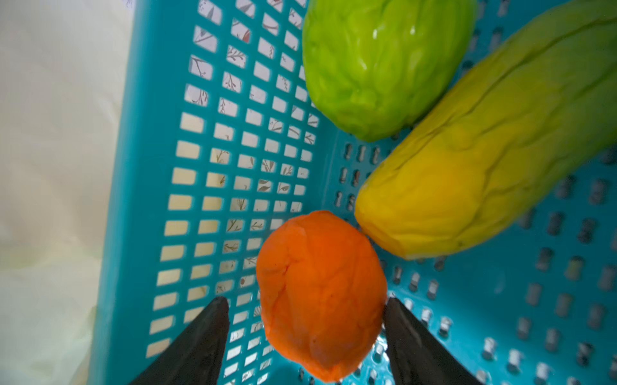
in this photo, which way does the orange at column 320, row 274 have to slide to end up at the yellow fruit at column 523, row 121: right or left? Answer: right
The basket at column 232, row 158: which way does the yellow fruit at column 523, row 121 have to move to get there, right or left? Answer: left
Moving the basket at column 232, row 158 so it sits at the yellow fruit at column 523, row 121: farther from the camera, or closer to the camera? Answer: closer
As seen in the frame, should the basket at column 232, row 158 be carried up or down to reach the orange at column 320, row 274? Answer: down
